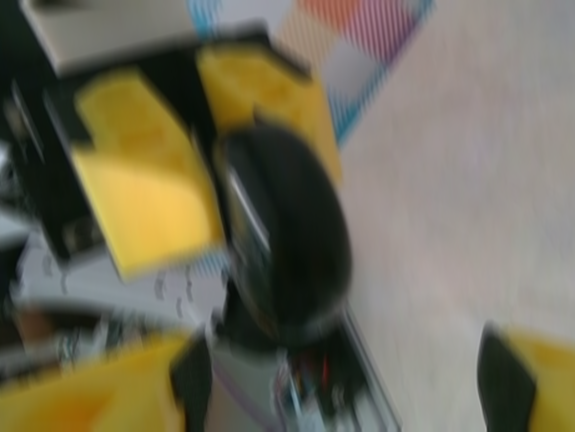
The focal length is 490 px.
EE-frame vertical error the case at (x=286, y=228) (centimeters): up: 2.4
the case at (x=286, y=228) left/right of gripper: left
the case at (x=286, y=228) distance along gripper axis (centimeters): 0.8
